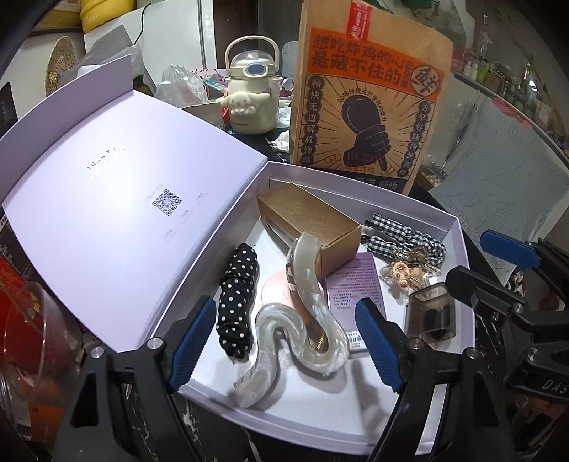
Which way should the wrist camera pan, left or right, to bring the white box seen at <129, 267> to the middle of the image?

Left.

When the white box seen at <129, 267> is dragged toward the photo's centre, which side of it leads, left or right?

Right.

